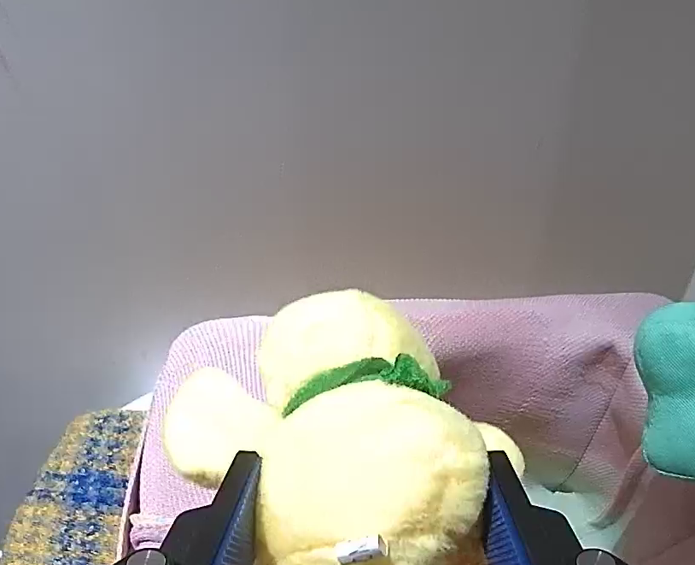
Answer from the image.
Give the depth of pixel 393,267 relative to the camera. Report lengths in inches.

16.0 inches

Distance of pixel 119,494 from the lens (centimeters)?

31.3 centimeters

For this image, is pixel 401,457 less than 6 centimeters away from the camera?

no

